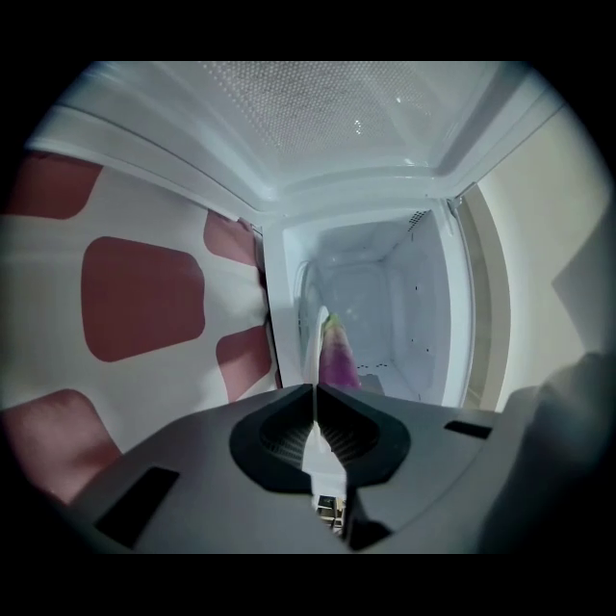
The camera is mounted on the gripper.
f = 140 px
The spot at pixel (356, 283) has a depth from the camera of 39.0 centimetres.
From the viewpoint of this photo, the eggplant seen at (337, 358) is 13.5 centimetres away.
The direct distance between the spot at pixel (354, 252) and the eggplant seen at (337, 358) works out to 28.5 centimetres.
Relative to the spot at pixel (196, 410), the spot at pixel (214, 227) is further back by 3.5 centimetres.
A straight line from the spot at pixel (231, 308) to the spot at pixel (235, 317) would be 1.0 centimetres long.
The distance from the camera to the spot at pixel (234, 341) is 13.1 centimetres.
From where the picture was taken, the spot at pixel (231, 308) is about 13.3 centimetres away.
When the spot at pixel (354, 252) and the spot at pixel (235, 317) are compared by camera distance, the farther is the spot at pixel (354, 252).
